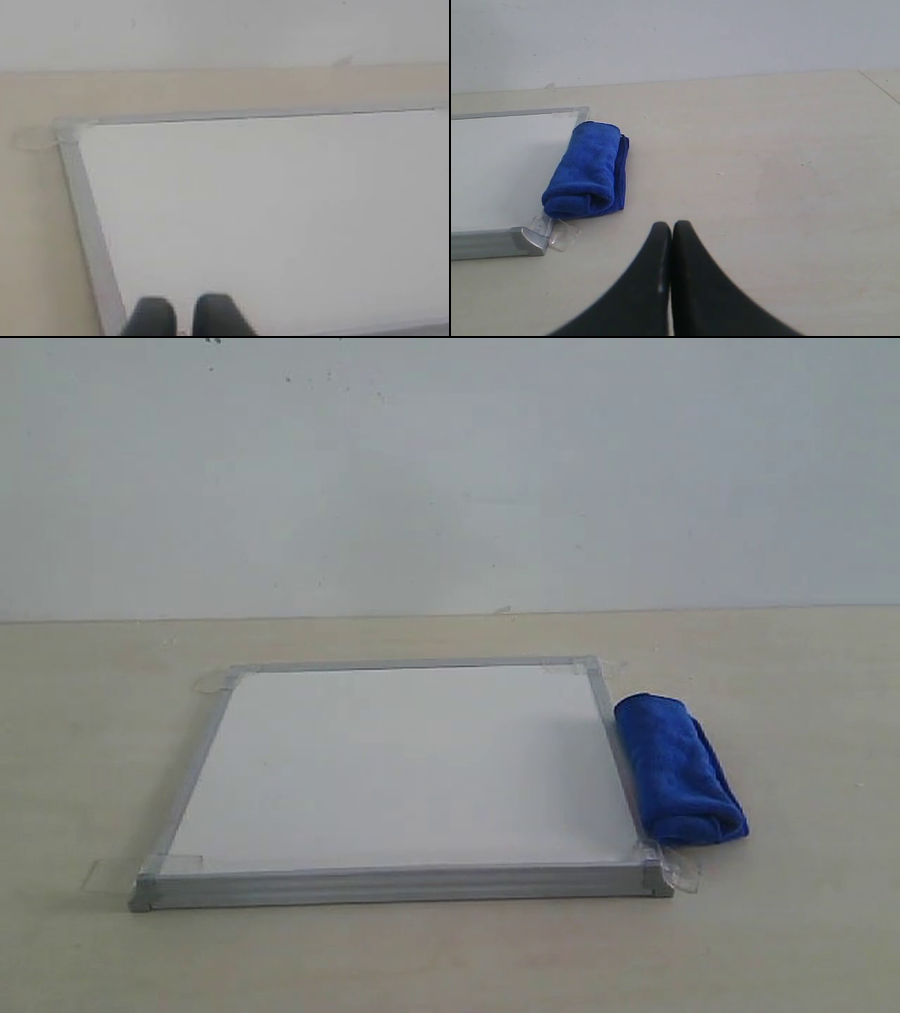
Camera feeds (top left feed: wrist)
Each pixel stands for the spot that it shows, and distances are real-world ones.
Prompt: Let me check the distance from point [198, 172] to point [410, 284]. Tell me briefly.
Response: Straight-line distance, point [198, 172] to point [410, 284]: 17.3 cm.

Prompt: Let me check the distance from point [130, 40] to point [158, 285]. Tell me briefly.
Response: Straight-line distance, point [130, 40] to point [158, 285]: 32.9 cm.

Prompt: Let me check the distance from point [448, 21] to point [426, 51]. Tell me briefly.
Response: Straight-line distance, point [448, 21] to point [426, 51]: 3.7 cm.

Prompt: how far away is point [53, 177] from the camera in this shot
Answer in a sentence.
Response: Point [53, 177] is at a depth of 51.1 cm.

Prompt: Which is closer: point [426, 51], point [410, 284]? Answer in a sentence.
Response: Between point [426, 51] and point [410, 284], the one closer to the camera is point [410, 284].

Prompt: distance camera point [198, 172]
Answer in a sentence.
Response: Point [198, 172] is at a depth of 53.3 cm.

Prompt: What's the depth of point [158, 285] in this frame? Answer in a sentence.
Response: From the viewpoint of this photo, point [158, 285] is 41.6 cm away.

